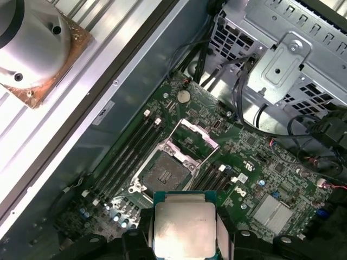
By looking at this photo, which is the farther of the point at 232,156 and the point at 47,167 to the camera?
the point at 232,156

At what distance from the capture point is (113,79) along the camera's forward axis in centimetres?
18.3

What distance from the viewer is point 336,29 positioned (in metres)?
0.25

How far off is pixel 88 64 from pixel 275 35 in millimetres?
284

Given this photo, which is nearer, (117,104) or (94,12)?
(117,104)

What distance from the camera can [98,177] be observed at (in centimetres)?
32.2

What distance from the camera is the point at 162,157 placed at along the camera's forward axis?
32.4 cm

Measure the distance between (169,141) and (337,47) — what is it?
0.782ft

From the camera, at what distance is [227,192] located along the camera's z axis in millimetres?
294

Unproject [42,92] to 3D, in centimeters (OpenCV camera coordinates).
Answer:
(-21.2, -6.5, 34.7)

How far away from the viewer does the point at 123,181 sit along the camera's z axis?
1.052 feet

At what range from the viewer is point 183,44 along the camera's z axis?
0.30m

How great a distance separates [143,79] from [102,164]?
15.2 centimetres

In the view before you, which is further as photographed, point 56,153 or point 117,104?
point 117,104

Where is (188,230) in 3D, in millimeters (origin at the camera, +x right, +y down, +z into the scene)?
(11, 67, 147)

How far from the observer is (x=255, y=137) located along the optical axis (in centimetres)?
32.8

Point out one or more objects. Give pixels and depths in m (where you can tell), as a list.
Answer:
- green board (255, 163): 0.325 m
- cpu cover (199, 133)

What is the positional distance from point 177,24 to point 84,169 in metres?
0.22
